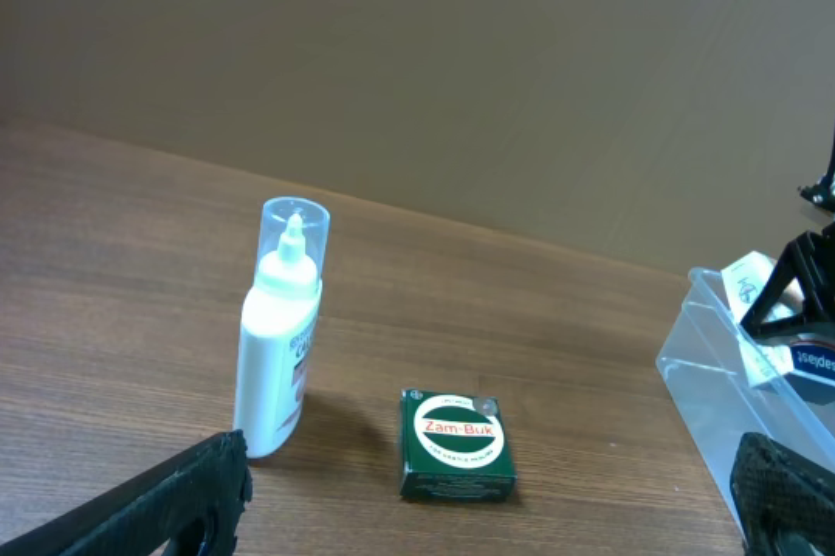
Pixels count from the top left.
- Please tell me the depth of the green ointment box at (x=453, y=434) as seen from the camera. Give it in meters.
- 0.294m
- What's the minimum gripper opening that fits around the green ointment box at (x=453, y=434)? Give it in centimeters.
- 6.2cm
